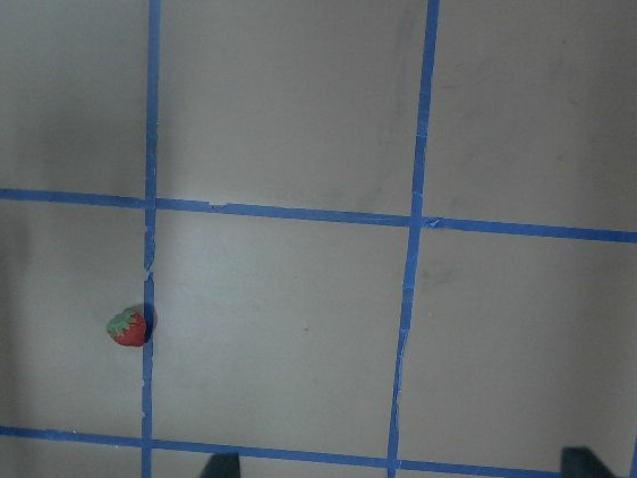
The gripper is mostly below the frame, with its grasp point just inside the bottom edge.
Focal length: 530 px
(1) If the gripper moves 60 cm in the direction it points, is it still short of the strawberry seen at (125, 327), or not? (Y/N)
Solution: N
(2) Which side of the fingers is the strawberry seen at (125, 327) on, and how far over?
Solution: About 22.5 cm left.
